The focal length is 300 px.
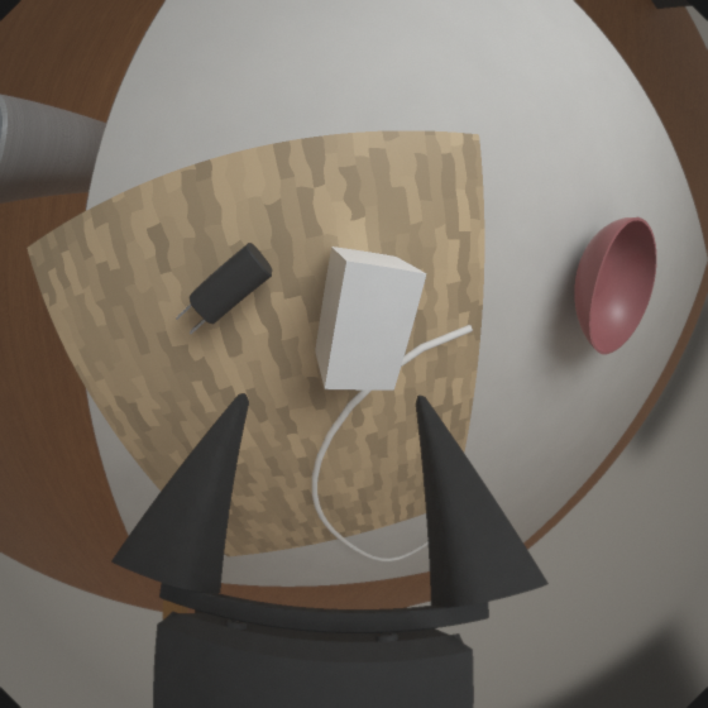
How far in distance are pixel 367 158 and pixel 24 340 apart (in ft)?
4.671

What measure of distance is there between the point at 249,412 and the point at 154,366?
0.082 metres

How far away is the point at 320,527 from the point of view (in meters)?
0.331

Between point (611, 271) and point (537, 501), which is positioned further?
point (537, 501)

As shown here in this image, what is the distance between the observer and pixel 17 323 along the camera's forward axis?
0.642m

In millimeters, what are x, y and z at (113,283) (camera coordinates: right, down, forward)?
(-159, -46, 151)

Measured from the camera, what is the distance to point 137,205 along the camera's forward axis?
13.4 cm

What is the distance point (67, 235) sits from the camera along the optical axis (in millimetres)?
125

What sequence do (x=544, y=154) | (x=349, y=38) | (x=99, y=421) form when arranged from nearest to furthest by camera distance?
(x=349, y=38) → (x=544, y=154) → (x=99, y=421)

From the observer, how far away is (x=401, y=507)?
34.6cm

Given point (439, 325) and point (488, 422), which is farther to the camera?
point (488, 422)

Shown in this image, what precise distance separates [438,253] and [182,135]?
18.3 centimetres

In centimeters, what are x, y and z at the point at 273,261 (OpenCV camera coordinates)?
(-4.9, -5.7, 17.4)

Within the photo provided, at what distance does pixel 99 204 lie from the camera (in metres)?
0.124

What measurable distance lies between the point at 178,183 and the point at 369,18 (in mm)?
161

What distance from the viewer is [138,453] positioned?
21.8cm

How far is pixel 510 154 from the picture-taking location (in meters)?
0.168
